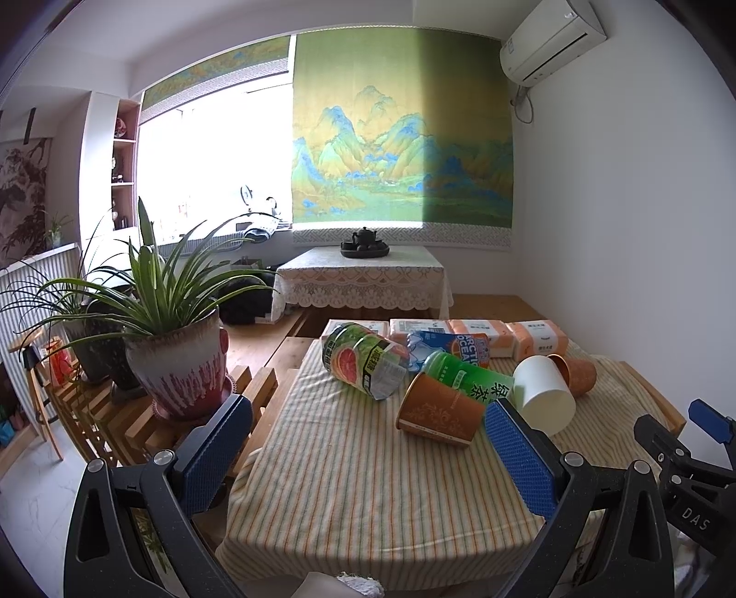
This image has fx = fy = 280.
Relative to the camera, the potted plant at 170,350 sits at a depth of 27.5cm.
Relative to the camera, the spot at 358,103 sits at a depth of 144.8cm.
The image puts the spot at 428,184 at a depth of 162.9cm.
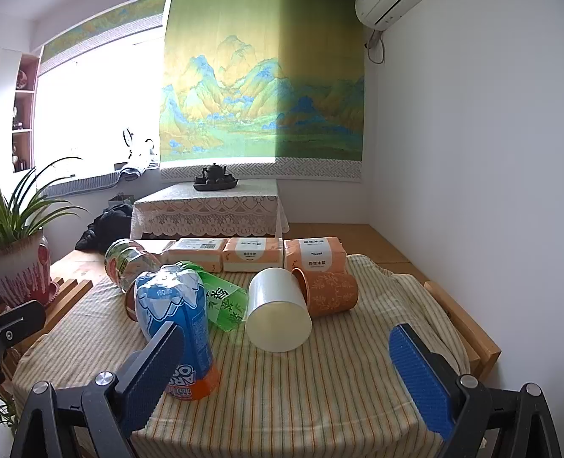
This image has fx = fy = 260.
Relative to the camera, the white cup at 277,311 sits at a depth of 26.9cm.
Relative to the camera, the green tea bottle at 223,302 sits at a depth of 29.8cm.
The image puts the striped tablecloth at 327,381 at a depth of 24.0cm.
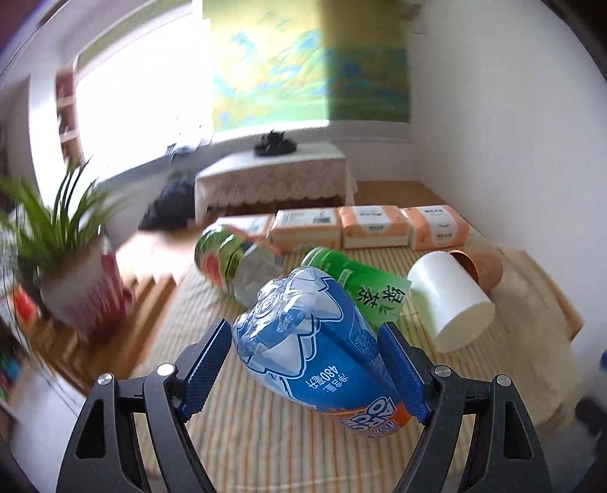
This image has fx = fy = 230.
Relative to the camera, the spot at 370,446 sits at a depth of 14.0cm.
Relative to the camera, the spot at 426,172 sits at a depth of 149.5cm.
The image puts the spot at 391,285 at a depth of 21.8cm.
